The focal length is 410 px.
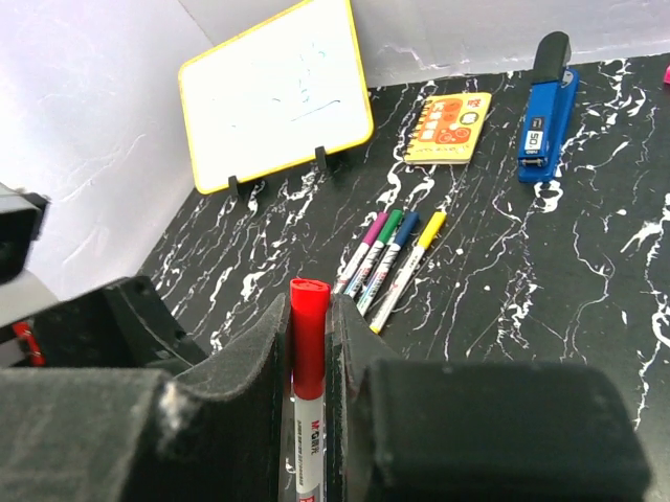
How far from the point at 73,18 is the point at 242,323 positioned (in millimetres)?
491

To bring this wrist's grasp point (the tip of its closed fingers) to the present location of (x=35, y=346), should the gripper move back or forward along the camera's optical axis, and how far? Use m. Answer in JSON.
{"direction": "forward", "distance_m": 0.020}

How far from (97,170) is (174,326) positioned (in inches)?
20.45

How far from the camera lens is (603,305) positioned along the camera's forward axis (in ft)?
1.02

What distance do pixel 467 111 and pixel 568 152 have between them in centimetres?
12.9

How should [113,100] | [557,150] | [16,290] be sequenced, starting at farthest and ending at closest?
[113,100] → [557,150] → [16,290]

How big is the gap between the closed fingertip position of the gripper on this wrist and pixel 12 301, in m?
0.14

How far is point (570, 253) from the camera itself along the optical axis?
0.34 meters

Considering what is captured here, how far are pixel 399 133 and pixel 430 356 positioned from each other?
301mm

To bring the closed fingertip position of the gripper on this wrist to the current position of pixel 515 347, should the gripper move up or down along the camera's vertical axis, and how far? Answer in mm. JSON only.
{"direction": "down", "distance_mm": 57}

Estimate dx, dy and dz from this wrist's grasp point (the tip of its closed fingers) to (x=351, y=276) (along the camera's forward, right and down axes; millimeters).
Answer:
(286, 24, 6)

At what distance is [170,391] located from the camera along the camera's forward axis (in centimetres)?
3.2

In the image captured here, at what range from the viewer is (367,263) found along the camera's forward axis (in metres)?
0.43

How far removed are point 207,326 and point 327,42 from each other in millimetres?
396

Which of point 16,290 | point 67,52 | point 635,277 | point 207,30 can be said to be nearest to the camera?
point 16,290

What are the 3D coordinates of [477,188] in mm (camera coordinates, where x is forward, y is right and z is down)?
(424, 147, -68)

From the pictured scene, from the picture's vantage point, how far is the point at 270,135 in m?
0.57

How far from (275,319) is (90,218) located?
0.63 metres

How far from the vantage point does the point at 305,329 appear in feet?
0.41

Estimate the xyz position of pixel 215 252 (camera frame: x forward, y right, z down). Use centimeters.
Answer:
(58.6, -17.2, -0.3)

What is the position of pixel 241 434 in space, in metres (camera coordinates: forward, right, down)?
(0.051, -0.012, 0.022)

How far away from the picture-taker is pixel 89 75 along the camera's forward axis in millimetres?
593

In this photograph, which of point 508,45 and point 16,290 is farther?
point 508,45

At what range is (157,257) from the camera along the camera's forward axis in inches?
25.75

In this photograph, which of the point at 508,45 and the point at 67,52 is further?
the point at 67,52

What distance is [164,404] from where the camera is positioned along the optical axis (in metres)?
0.03

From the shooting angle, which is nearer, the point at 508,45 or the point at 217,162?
the point at 508,45
